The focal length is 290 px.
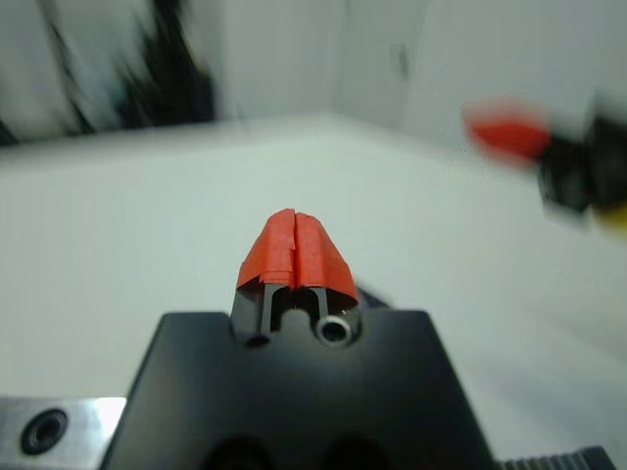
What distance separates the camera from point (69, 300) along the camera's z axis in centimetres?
26.1

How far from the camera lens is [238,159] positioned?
626 millimetres

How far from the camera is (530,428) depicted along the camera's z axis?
0.676ft

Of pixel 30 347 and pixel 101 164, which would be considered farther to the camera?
pixel 101 164

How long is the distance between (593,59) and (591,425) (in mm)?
764

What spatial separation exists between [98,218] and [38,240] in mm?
68

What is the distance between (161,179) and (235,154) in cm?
20.0

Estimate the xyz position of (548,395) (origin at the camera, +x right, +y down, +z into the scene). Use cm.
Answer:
(20.4, 12.0, 23.2)

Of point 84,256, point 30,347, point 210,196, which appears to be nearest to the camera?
point 30,347

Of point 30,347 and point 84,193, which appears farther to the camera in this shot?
point 84,193

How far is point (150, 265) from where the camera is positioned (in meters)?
0.314

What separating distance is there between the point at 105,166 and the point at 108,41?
165.0cm

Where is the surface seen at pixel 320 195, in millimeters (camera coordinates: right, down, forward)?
(46, -89, 516)

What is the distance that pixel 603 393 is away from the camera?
234mm

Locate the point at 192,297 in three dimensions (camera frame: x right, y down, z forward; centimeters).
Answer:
(-9.9, 5.0, 28.7)

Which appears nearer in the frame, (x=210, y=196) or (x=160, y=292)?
(x=160, y=292)

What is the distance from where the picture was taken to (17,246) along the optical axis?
0.310 meters

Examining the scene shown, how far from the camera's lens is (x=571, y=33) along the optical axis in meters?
0.602

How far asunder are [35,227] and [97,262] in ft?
0.360

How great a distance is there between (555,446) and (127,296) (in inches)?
14.05

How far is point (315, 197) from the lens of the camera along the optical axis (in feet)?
1.657

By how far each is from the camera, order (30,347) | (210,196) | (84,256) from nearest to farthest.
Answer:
(30,347), (84,256), (210,196)

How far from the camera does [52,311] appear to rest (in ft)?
0.816
